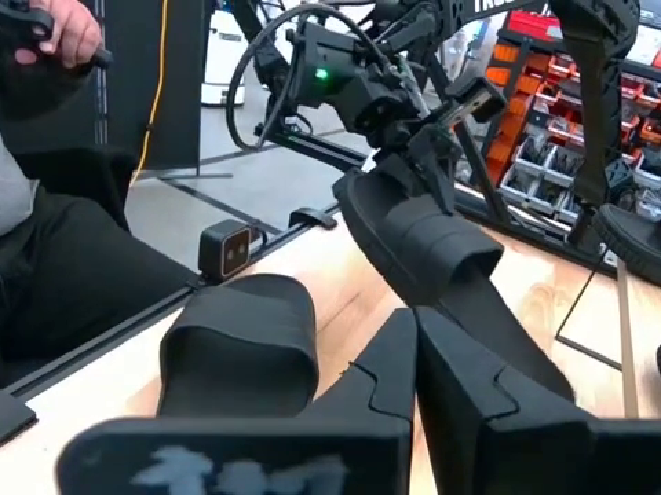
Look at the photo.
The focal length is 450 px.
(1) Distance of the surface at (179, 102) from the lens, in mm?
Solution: 2426mm
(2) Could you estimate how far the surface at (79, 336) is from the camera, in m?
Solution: 0.756m
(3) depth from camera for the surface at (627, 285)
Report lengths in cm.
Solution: 29.5cm
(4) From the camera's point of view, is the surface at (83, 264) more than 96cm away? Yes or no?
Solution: no
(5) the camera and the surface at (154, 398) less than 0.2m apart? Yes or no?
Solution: no
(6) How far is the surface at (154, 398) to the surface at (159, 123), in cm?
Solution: 232.6cm
